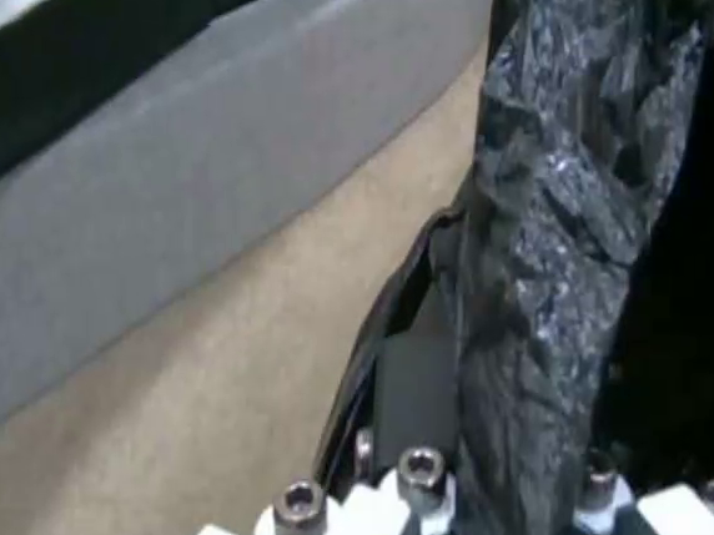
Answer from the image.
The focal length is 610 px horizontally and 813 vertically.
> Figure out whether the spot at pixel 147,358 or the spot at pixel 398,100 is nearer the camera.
The spot at pixel 147,358 is closer.
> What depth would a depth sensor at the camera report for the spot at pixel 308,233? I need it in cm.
That's 69.6cm.
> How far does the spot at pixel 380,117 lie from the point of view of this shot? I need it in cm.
Estimated at 75.0cm.
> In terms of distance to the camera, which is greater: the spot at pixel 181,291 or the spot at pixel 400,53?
That would be the spot at pixel 400,53.
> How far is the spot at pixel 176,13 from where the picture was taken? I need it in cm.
It's 52.4cm away.
